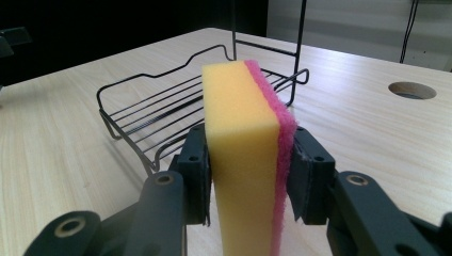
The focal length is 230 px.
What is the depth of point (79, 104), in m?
0.360
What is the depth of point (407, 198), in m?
0.172
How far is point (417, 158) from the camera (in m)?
0.202
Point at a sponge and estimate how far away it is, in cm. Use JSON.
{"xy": [249, 124], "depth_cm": 7.8}
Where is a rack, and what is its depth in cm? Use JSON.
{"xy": [151, 123], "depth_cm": 29.3}
